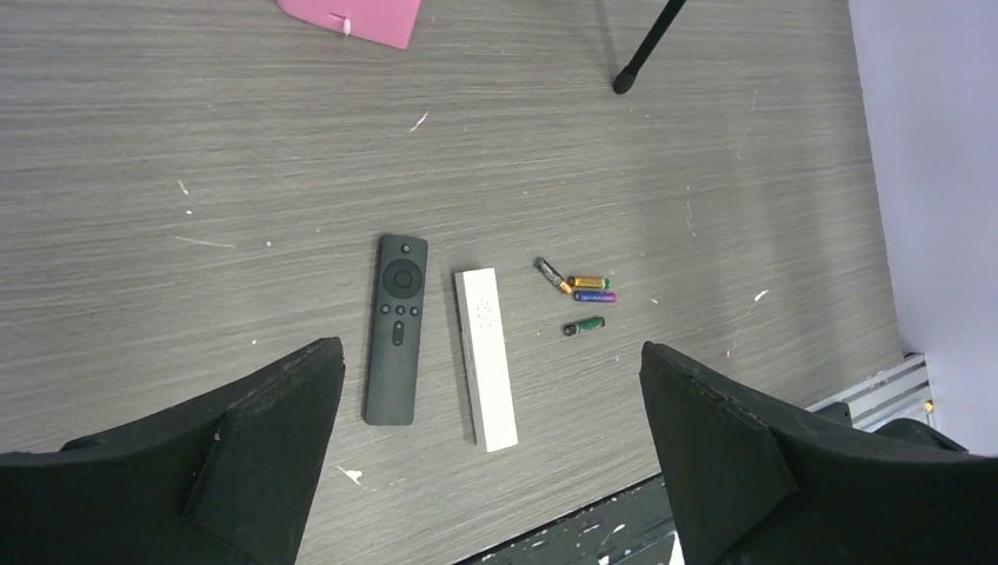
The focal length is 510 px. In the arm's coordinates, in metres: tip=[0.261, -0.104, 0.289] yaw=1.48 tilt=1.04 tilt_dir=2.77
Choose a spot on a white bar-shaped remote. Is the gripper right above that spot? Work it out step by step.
White bar-shaped remote: pixel (483, 340)
Where the gripper would land: (342, 340)
Offset right in the picture: about 0.108 m
Offset up in the picture: about 0.000 m
Picture right, in the arm's axes = (cos(yaw), sin(yaw)) = (cos(1.48), sin(1.48)) = (0.091, 0.996)
Picture up, in the arm's axes = (-sin(yaw), cos(yaw)) = (-0.996, 0.091)
Move = offset right * picture right + offset up * picture up = 0.108 * (0.091, 0.996) + 0.000 * (-0.996, 0.091) = (0.010, 0.108) m
Goal = tip + move = (0.261, -0.104) + (0.010, 0.108) = (0.271, 0.004) m
Distance to move = sqrt(0.010^2 + 0.108^2) = 0.108 m
Lined up (within 0.02 m)? 0.108 >= 0.02, so no
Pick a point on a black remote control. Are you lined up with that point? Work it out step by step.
Black remote control: pixel (400, 283)
Where the gripper would land: (342, 340)
Offset right in the picture: about 0.041 m
Offset up in the picture: about 0.045 m
Picture right, in the arm's axes = (cos(yaw), sin(yaw)) = (cos(1.48), sin(1.48)) = (0.091, 0.996)
Picture up, in the arm's axes = (-sin(yaw), cos(yaw)) = (-0.996, 0.091)
Move = offset right * picture right + offset up * picture up = 0.041 * (0.091, 0.996) + 0.045 * (-0.996, 0.091) = (-0.041, 0.045) m
Goal = tip + move = (0.261, -0.104) + (-0.041, 0.045) = (0.220, -0.059) m
Distance to move = sqrt((-0.041)^2 + 0.045^2) = 0.061 m
Lined up (within 0.02 m)? 0.061 >= 0.02, so no
